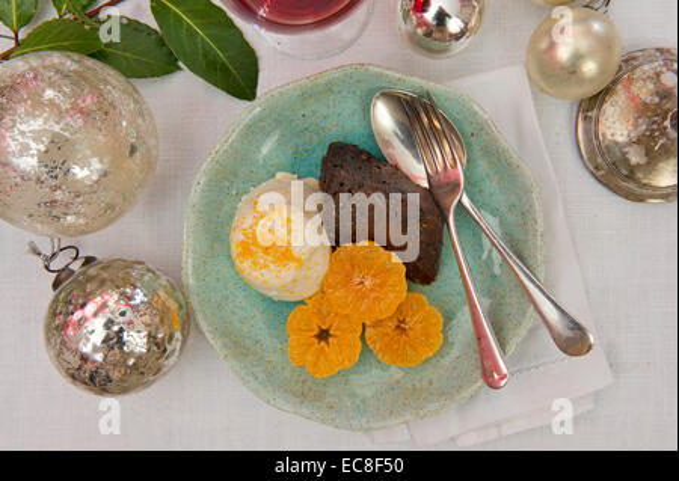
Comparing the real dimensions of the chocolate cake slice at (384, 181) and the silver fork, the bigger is the silver fork.
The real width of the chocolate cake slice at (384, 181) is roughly 5.4 cm.
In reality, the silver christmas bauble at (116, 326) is 7.6 cm wide.
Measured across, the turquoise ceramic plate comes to 20.0 cm.
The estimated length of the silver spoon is 18.4 cm.
